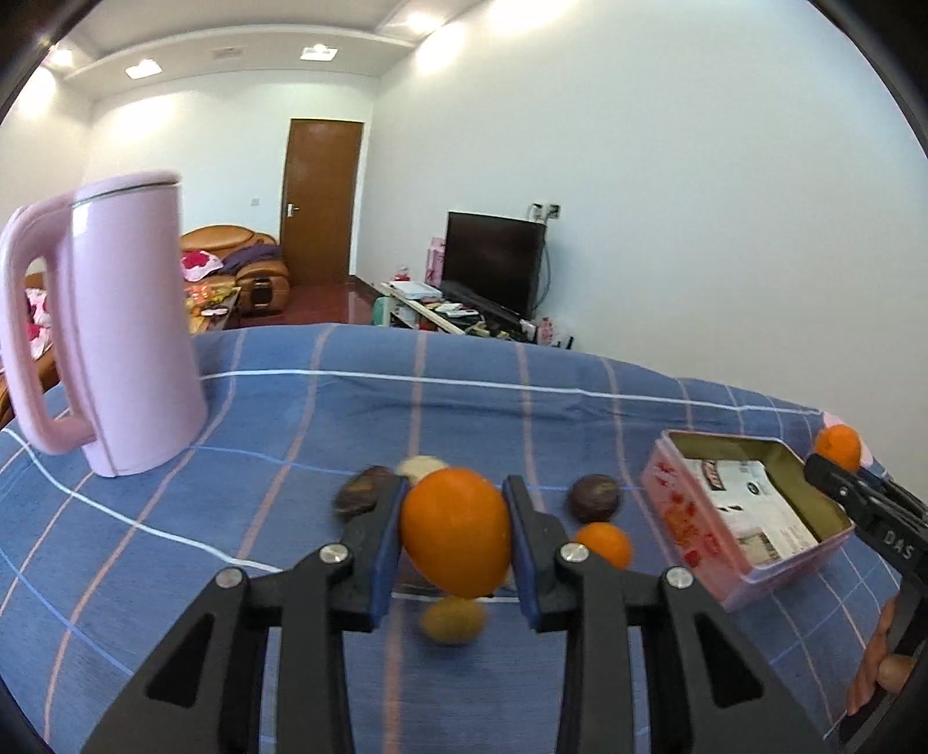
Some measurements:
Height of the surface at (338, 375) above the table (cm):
3
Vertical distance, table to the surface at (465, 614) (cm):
2
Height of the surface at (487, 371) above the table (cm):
5
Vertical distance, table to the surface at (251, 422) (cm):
0
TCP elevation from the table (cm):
8
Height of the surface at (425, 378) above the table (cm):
4
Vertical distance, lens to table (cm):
17
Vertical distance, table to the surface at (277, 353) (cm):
4
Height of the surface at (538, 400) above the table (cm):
4
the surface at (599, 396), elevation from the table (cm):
4
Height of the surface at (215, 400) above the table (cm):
0
